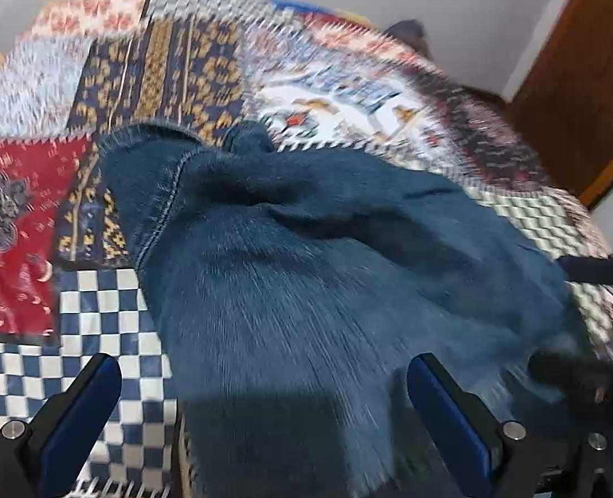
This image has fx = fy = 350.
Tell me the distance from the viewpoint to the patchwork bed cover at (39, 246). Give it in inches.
7.4 in

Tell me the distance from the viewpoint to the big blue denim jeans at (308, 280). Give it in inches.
5.0 in

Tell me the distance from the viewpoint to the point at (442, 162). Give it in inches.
11.3 in

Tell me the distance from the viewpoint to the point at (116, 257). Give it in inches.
7.8 in

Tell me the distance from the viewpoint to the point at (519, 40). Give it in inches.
58.3 in

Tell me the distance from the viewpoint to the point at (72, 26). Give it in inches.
11.8 in

